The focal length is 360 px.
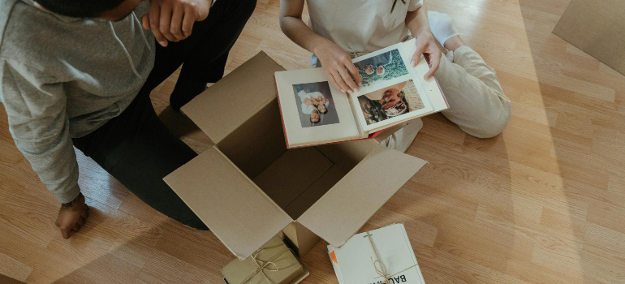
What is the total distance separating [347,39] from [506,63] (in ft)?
2.51

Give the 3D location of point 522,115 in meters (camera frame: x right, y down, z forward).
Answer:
(0.74, -0.09, 1.29)

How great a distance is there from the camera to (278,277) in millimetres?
928

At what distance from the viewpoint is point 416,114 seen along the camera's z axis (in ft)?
2.51

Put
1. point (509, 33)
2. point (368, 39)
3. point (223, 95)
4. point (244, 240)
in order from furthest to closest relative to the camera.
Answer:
point (509, 33), point (368, 39), point (223, 95), point (244, 240)

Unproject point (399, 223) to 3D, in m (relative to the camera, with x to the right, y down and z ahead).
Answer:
(0.24, 0.23, 1.00)

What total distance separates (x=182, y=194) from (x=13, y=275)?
76 centimetres

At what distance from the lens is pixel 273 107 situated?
2.74 ft

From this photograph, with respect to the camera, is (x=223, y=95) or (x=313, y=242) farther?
(x=313, y=242)

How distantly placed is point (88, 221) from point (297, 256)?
653 millimetres

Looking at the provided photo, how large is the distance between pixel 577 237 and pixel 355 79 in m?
0.85

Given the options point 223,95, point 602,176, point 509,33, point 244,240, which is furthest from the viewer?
point 509,33

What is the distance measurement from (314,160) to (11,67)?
70 centimetres

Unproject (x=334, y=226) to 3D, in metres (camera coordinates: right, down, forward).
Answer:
(0.04, 0.15, 0.63)

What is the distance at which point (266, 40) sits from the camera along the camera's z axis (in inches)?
57.7

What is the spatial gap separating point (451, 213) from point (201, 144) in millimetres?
837

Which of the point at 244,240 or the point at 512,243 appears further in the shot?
the point at 512,243

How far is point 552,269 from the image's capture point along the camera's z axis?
1.04 m

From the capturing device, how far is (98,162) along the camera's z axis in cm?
89

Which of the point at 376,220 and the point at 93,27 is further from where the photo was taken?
the point at 376,220

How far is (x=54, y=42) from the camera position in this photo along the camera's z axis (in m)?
0.61

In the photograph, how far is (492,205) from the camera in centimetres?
112

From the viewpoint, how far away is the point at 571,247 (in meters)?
1.06
